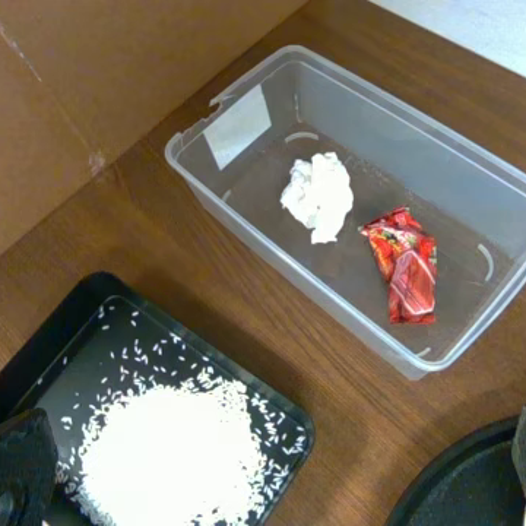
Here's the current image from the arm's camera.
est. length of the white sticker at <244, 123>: 7.9 cm
